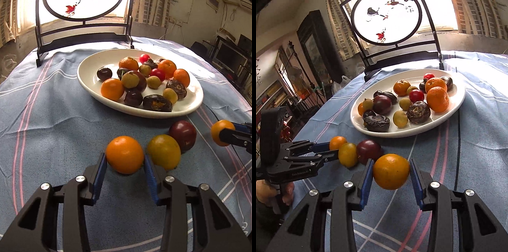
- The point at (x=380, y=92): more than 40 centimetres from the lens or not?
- no
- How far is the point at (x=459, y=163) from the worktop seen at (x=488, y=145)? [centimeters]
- Straight line: 5.5 centimetres.
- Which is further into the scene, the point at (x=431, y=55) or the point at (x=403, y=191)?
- The point at (x=431, y=55), I'd say.
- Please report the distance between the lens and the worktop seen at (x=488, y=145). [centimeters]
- 11.5 centimetres from the camera.
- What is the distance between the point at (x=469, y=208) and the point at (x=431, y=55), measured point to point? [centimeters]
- Looks like 51.2 centimetres.
